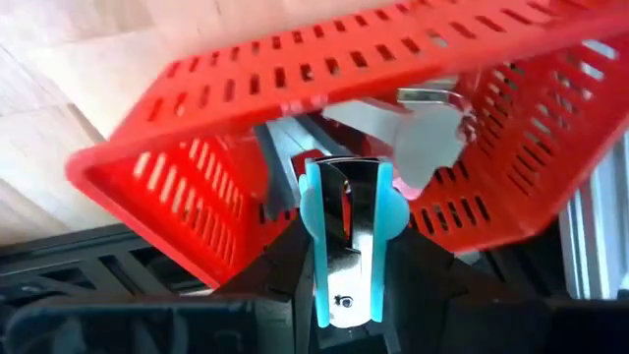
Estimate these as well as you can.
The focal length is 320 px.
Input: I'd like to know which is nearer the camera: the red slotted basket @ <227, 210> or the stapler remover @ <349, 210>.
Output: stapler remover
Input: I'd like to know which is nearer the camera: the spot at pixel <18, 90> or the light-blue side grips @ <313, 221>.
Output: light-blue side grips @ <313, 221>
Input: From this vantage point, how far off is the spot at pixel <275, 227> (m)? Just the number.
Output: 0.171
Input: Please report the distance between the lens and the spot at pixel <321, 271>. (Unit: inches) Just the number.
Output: 3.5
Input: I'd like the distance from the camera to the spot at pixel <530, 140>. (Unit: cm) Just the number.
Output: 12.5
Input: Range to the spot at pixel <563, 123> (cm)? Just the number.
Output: 10.9
